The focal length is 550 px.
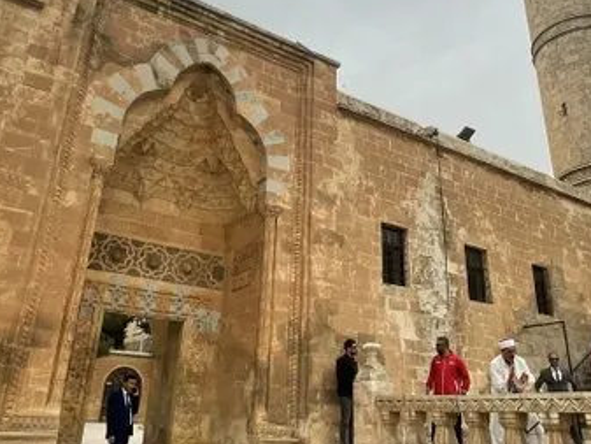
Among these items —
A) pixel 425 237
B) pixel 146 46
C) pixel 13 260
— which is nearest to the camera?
pixel 13 260

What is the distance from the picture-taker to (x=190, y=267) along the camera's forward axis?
902 cm

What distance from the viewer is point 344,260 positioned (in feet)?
29.4

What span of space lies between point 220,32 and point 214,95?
1022 mm

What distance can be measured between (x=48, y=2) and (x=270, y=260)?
15.3 feet

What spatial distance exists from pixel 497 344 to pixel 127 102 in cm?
790

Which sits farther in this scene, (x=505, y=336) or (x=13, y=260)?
(x=505, y=336)

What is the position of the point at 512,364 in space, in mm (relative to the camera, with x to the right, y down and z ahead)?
(2666, 1719, 6895)

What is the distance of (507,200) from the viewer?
11.8 metres

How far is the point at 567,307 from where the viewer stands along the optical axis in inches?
471

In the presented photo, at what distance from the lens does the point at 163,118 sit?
838 cm

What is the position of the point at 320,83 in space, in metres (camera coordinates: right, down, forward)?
(0.43, -2.44, 9.52)

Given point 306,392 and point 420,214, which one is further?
point 420,214

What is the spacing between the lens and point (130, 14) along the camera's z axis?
791 centimetres

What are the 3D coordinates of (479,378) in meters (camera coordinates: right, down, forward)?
(3.29, 2.76, 10.07)

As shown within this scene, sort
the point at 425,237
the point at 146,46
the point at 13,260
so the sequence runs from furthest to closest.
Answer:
the point at 425,237, the point at 146,46, the point at 13,260

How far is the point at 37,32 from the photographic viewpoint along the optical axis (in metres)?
7.04

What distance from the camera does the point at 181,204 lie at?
9110 mm

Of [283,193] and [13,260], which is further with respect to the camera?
[283,193]

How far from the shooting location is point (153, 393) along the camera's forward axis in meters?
10.1

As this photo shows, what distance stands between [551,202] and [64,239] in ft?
35.0

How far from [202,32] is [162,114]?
58.4 inches

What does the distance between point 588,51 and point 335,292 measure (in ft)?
39.9
